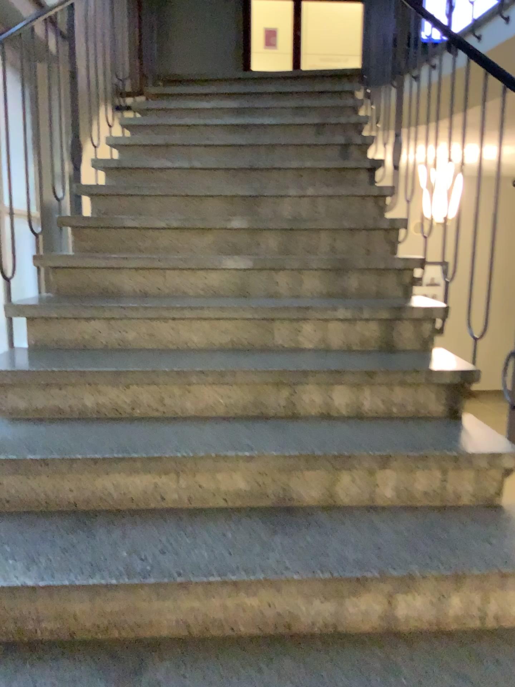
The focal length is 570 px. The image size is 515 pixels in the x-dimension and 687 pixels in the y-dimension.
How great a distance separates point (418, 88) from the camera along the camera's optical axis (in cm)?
250

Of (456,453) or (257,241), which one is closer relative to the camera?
(456,453)

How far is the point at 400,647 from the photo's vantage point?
4.20 ft

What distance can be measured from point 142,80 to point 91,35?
1.36 m

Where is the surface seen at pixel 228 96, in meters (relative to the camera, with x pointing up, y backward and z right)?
(1.77, -4.20, -0.21)

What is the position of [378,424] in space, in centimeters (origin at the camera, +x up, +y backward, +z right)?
(-27, -175, 38)

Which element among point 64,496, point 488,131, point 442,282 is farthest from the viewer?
point 442,282

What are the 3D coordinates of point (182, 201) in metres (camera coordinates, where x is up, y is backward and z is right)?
(0.68, -2.86, -0.37)

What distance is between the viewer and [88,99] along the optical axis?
10.5 ft

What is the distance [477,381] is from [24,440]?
4.69 ft

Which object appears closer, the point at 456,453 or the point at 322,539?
the point at 322,539

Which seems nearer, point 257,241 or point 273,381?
point 273,381

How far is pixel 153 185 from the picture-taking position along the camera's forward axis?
297 cm

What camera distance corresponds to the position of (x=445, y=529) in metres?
1.47

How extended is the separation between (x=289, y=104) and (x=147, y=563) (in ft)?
11.4

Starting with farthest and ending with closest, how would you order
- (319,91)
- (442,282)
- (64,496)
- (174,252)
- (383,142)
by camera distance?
(319,91) → (383,142) → (174,252) → (442,282) → (64,496)

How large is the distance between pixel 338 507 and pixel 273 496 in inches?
7.2

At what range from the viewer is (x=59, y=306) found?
6.93 ft

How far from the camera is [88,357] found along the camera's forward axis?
202 centimetres

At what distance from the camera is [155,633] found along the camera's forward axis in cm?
130

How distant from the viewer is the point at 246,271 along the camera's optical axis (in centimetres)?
242

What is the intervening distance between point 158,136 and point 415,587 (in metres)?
2.97

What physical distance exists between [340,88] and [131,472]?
3.71 m
